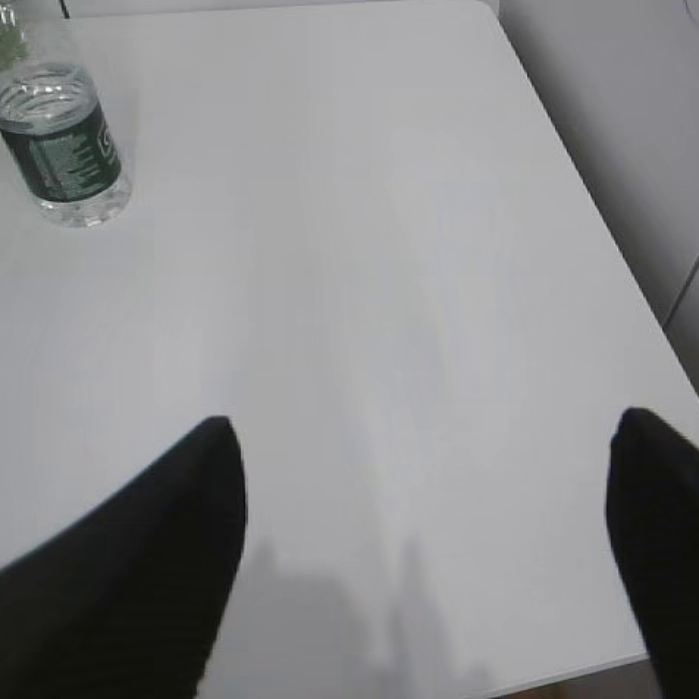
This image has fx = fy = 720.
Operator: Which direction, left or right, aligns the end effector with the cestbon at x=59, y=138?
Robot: left
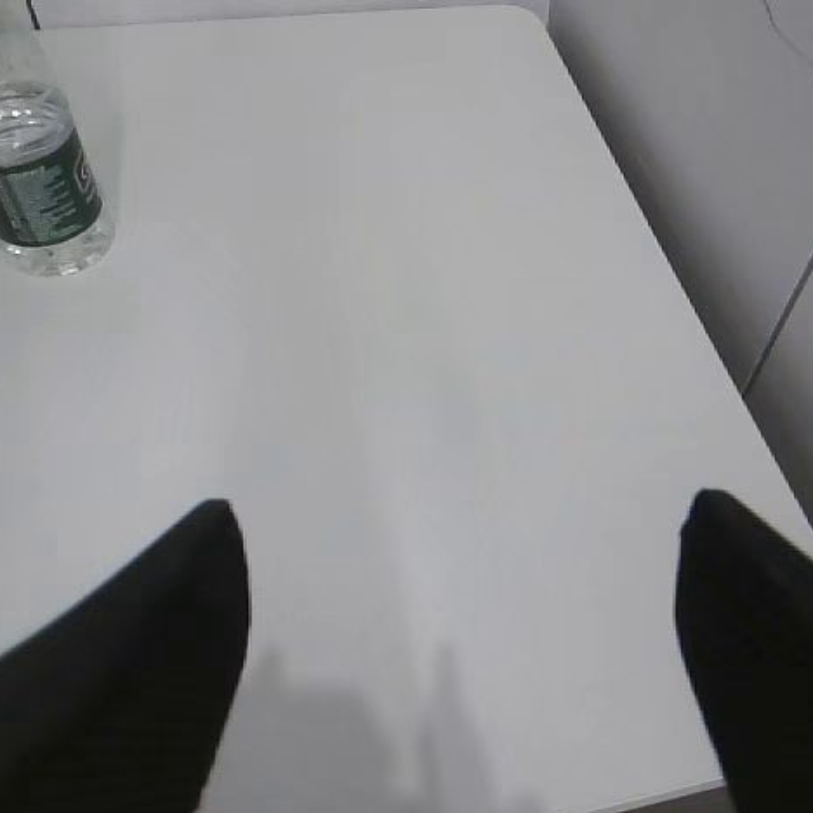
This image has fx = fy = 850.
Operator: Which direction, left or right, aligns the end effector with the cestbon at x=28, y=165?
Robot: left
